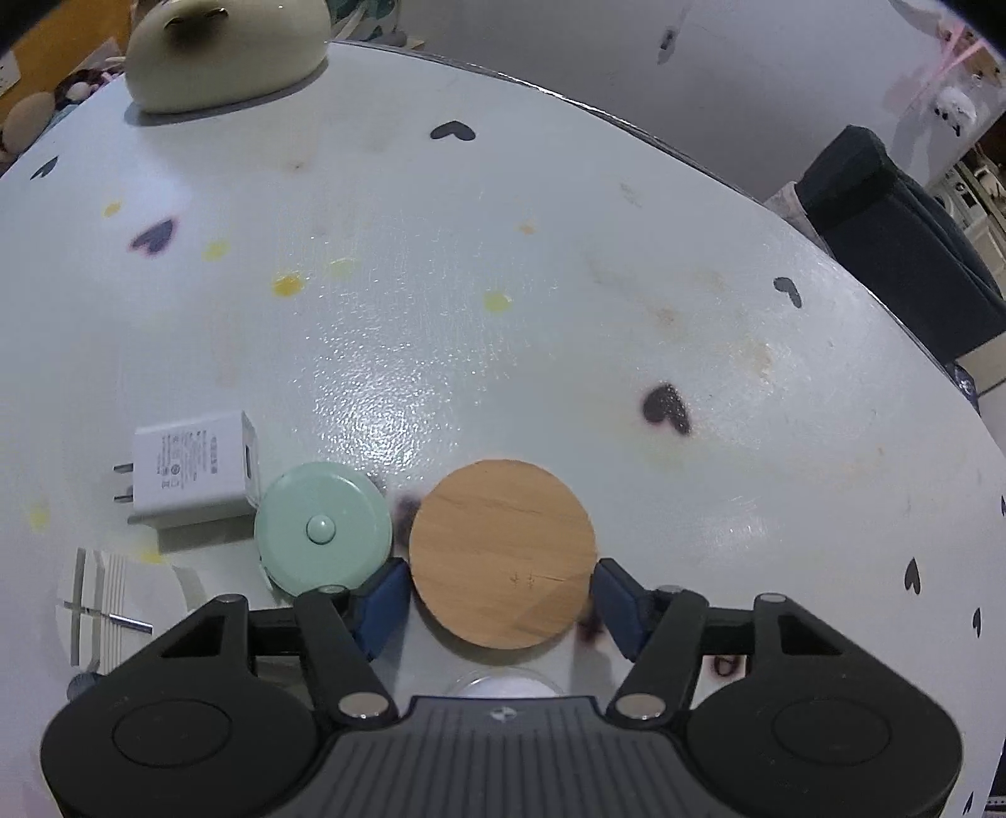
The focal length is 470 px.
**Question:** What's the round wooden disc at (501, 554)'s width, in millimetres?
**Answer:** approx. 61mm

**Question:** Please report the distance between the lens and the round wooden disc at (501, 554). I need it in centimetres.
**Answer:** approx. 14.4cm

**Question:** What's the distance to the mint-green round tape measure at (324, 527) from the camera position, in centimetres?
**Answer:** approx. 15.2cm

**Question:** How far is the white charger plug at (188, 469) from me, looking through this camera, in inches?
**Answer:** approx. 5.4in

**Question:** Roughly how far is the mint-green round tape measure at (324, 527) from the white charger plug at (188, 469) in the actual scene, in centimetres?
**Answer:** approx. 5.4cm

